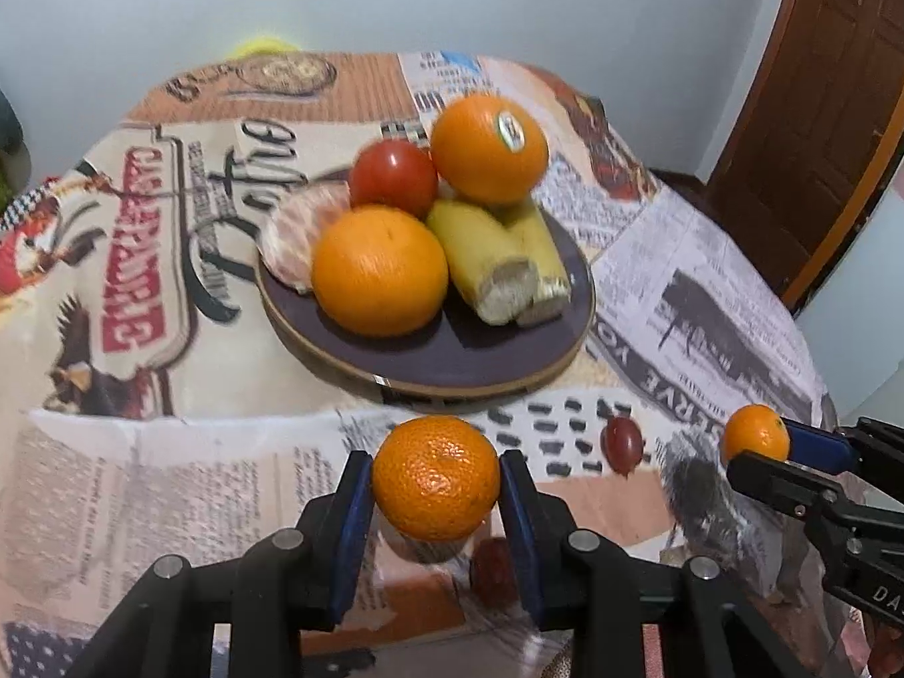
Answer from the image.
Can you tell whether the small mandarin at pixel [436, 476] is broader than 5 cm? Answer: No
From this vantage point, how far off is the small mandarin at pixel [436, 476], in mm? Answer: 100 mm
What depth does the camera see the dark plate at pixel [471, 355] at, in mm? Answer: 198 mm
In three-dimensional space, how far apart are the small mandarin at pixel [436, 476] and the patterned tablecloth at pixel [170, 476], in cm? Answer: 12 cm
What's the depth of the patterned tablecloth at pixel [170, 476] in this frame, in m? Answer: 0.14 m
